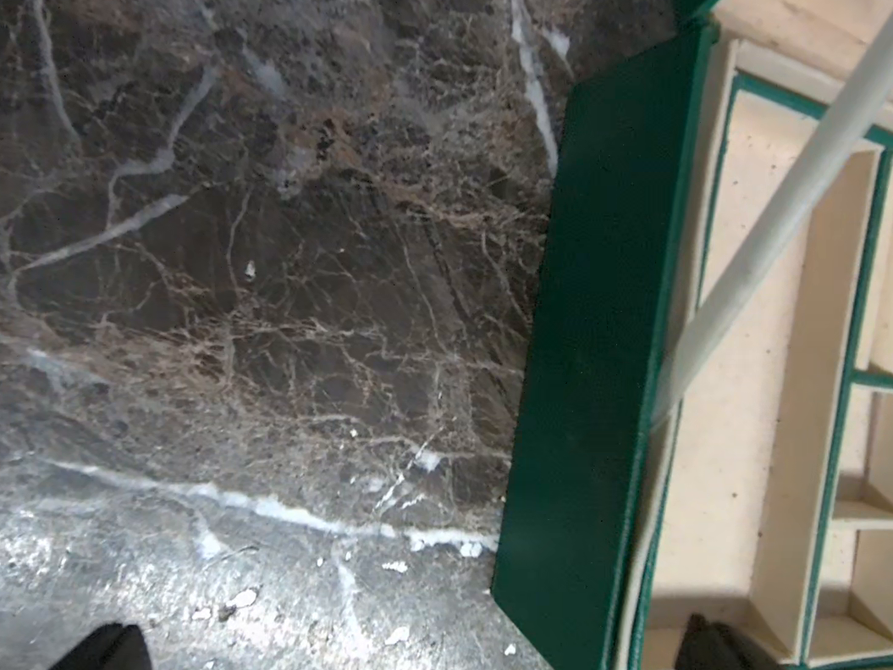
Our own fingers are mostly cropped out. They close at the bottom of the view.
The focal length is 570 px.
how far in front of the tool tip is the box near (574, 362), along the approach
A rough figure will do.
Roughly 9 centimetres ahead of the tips.

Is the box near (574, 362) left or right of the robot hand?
I'd say right.

